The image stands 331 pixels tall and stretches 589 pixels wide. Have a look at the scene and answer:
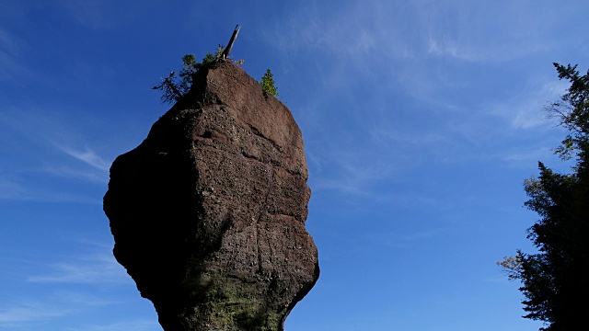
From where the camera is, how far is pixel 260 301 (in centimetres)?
753

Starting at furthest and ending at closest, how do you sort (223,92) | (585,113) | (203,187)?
(585,113)
(223,92)
(203,187)

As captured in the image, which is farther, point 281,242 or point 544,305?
point 544,305

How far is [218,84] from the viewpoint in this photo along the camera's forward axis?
8.10 m

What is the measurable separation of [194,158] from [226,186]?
71 cm

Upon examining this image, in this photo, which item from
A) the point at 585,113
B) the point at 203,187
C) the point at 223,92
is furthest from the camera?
the point at 585,113

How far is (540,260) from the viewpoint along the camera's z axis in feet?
79.9

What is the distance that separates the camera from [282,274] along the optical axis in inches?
307

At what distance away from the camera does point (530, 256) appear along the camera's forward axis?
80.5 ft

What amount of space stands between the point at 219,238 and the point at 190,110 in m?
2.22

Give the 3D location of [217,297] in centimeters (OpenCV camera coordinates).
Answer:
(-117, 201, 696)

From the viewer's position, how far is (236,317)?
712 cm

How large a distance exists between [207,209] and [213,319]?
166 centimetres

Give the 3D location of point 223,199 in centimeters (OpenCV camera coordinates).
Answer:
(-111, 54, 713)

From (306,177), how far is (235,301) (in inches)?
120

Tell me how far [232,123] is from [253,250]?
2.18 m

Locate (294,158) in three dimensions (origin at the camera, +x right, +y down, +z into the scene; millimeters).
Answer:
(-9, -138, 9125)

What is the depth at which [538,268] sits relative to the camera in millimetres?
23891

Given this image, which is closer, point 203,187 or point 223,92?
point 203,187

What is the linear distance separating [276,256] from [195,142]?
2.37m

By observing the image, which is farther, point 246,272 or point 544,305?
point 544,305

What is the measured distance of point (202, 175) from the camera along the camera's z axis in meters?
6.92

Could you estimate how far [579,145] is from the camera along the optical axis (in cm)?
2227
